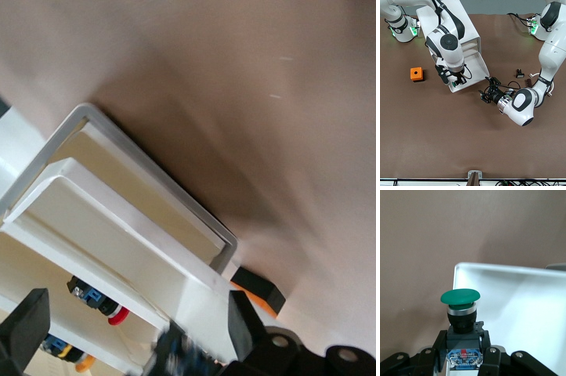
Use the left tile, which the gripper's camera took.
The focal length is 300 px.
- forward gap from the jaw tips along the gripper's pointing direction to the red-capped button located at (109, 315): 0.195m.
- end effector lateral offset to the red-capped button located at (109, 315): Left by 0.048m.
